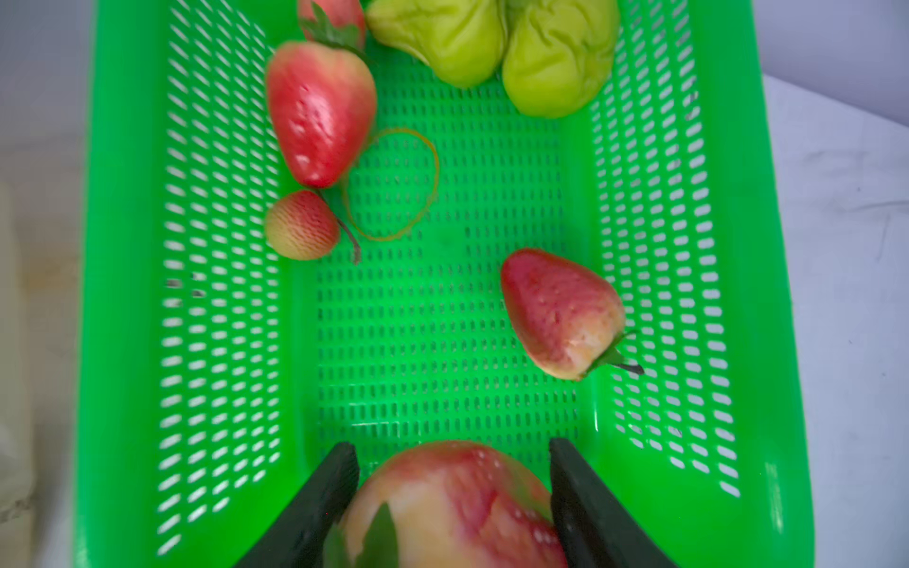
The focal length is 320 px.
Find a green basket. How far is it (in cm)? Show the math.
Location: (123, 295)
Opposite edges: (84, 284), (788, 284)
Apparent span = 788 − 84 = 704 px
Actual span ≈ 26.1 cm
Depth = focal length × actual span / apparent span = 320 × 26.1 / 704 = 11.9 cm
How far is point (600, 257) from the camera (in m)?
0.207
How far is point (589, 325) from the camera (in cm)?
16.7
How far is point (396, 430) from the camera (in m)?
0.205
